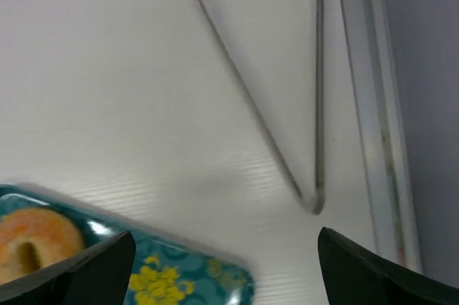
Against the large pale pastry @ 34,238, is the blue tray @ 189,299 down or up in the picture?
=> Down
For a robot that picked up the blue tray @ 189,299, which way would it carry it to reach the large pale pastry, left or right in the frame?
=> Left
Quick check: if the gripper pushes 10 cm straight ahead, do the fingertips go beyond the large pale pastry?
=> Yes
